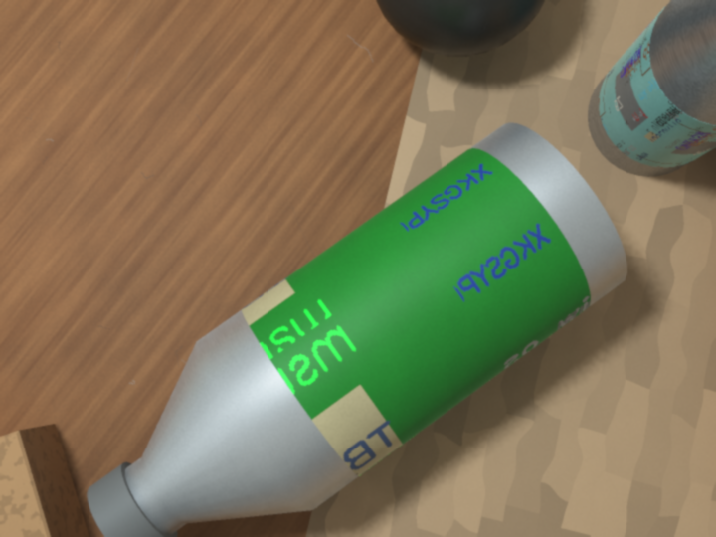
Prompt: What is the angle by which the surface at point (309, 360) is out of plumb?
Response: 82 degrees

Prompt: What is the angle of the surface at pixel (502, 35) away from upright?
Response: 7 degrees

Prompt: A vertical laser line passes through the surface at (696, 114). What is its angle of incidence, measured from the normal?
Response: 90 degrees

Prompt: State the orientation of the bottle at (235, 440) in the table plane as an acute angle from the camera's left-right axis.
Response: 36 degrees

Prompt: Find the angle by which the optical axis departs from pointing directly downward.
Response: 7 degrees

